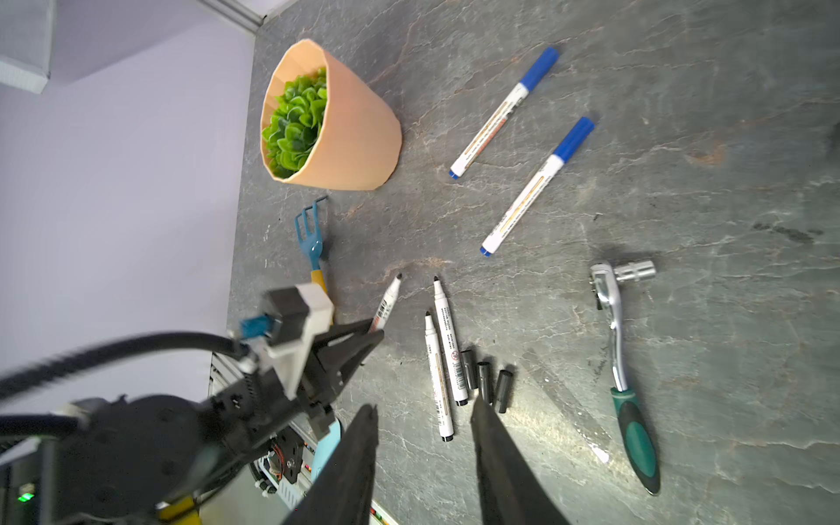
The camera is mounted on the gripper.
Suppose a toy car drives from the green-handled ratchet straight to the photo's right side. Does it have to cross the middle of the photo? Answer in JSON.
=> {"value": "no"}
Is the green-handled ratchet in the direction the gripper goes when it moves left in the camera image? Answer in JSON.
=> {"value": "no"}
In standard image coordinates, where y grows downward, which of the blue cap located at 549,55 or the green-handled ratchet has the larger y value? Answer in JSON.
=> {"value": "the green-handled ratchet"}
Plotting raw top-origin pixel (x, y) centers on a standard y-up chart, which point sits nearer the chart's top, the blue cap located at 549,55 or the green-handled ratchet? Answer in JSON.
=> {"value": "the green-handled ratchet"}
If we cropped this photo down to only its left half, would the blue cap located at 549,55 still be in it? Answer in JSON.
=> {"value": "no"}
